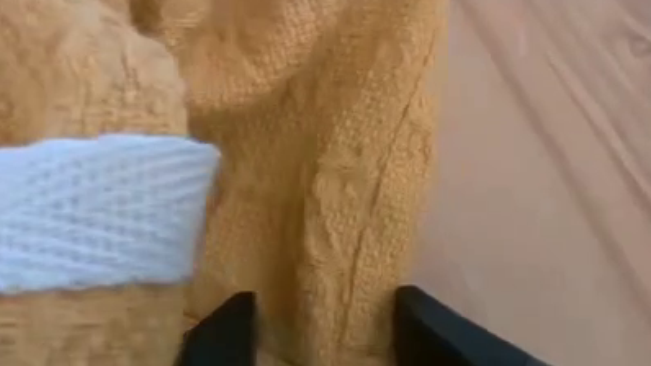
The range from the camera to the white tag at pixel column 58, row 227 is 5 centimeters.
The surface at column 236, row 306 is at a depth of 9 centimeters.
The vector from the surface at column 72, row 293 to the surface at column 426, row 241 has a length of 8 centimeters.
The distance between the lens and the surface at column 349, row 285 is 11 centimeters.
The surface at column 638, row 180 is at a depth of 12 centimeters.
